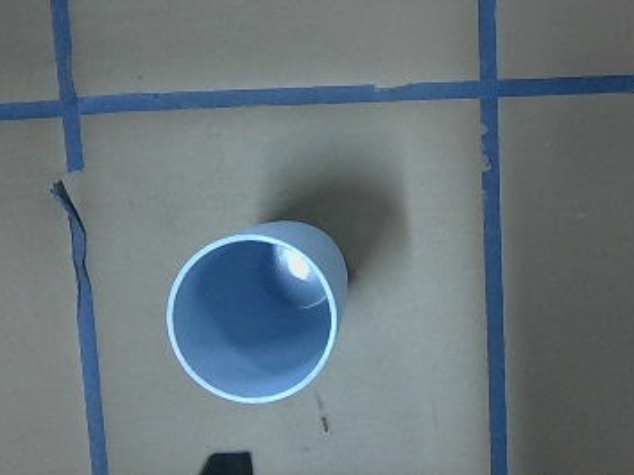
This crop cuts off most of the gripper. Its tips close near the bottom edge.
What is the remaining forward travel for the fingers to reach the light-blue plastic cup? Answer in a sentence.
Projected onto the approach axis, the distance from the fingertips to the light-blue plastic cup comes to 31.2 cm.
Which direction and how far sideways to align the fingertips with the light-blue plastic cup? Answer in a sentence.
The off-center distance of the light-blue plastic cup from the gripper centerline is 11.7 cm left.
